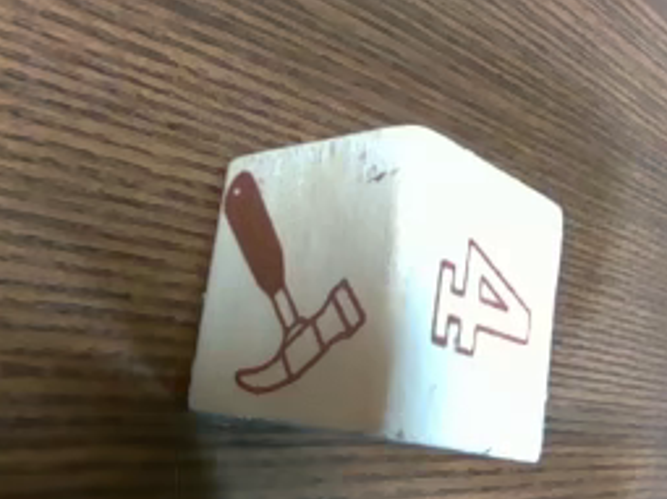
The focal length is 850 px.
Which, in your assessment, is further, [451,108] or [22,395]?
[451,108]

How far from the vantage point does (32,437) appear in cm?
8.3

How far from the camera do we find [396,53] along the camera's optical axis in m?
0.129

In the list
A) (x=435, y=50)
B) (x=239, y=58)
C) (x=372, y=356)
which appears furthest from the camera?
(x=435, y=50)

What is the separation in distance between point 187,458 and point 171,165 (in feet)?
0.111

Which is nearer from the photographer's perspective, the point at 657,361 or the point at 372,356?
the point at 372,356

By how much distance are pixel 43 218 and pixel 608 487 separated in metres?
0.134

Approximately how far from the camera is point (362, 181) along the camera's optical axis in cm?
8.4

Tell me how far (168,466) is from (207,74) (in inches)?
1.82

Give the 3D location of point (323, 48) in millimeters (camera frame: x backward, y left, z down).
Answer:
(-117, 2, -27)

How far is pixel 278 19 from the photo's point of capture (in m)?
0.112

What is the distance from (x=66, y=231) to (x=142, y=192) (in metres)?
0.011

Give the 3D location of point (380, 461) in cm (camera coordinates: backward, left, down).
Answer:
(-12.2, -0.7, 3.1)

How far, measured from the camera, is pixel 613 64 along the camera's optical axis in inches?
7.26

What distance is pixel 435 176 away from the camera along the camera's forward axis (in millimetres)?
84

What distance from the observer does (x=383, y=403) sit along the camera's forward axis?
78 millimetres

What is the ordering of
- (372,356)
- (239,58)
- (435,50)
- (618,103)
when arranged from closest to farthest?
(372,356) < (239,58) < (435,50) < (618,103)

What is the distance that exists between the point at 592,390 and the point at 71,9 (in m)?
0.125

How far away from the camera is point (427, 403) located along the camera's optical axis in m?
0.081

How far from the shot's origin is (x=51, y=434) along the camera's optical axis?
85 millimetres

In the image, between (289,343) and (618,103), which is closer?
(289,343)

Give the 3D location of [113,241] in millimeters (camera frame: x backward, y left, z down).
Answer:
(-91, 24, -1)

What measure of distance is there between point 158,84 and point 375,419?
0.046 metres
